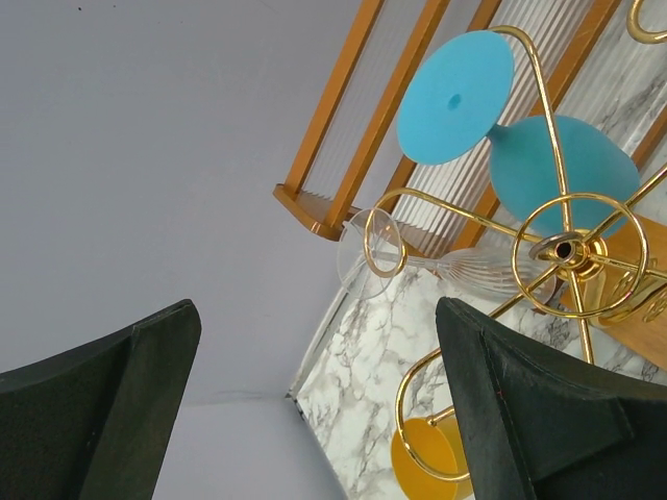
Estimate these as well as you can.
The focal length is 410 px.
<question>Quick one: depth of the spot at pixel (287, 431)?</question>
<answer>The camera is 31.9 inches from the spot at pixel (287, 431).</answer>
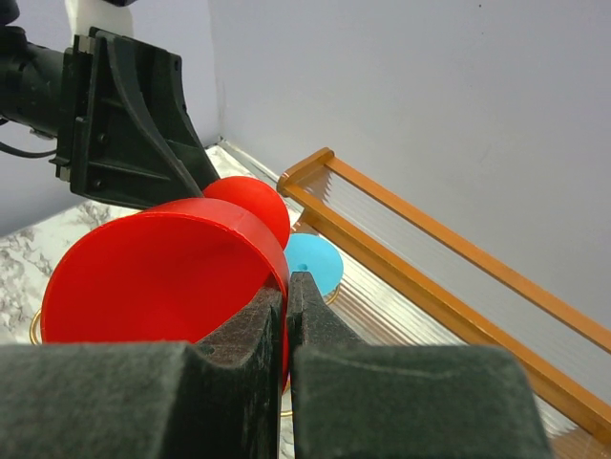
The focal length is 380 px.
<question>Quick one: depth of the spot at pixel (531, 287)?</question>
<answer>The camera is 16.9 inches from the spot at pixel (531, 287).</answer>
